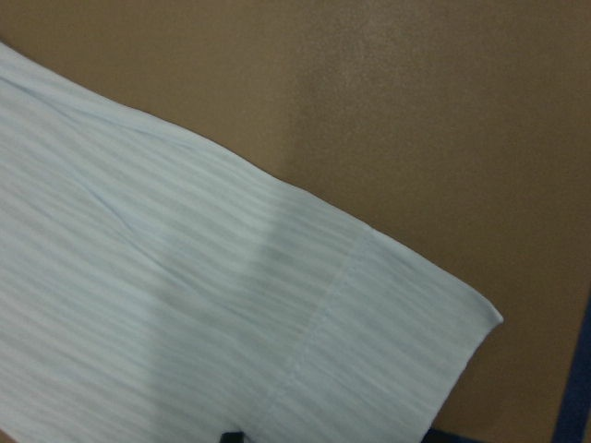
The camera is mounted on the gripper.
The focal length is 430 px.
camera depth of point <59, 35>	15.2 cm
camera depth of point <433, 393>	14.5 cm
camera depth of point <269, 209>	14.9 cm
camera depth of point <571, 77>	14.8 cm
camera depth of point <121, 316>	14.9 cm
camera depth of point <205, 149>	15.0 cm
